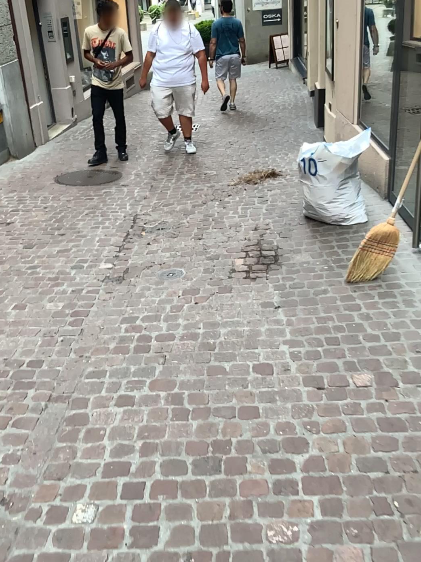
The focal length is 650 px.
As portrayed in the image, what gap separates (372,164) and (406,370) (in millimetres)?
2153

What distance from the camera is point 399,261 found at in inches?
156

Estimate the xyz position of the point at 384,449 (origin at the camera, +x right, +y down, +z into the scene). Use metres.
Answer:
(0.63, 0.61, 2.40)

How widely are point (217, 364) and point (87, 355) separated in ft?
2.18

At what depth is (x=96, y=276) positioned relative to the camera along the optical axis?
13.7 ft

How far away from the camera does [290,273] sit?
157 inches

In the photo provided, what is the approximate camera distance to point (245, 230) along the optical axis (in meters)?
4.74

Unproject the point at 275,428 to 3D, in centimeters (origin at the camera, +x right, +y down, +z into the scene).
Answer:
(25, 57, 256)

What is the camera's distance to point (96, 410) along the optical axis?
2767 mm

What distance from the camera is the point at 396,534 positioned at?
204 cm

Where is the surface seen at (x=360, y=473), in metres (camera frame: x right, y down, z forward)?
(0.52, 0.67, 2.29)

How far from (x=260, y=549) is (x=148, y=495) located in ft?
1.48

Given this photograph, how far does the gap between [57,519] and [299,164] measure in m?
3.15

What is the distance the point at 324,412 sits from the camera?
263cm

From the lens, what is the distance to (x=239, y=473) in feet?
7.64

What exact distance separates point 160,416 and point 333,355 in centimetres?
87

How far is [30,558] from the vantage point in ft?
6.68
